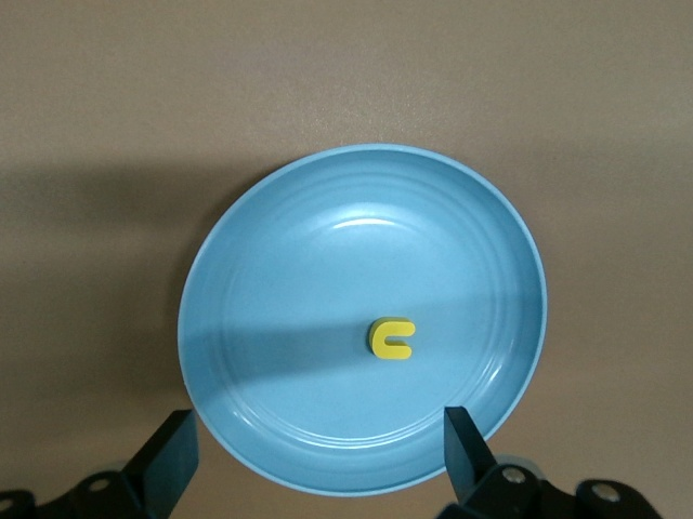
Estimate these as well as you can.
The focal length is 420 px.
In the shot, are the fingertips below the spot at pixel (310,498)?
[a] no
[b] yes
a
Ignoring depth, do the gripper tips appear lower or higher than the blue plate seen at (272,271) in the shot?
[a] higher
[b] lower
b
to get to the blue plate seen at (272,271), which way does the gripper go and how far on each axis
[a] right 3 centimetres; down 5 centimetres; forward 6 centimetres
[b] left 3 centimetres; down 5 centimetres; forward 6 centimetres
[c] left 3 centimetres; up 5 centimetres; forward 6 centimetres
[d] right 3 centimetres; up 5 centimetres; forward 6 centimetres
c
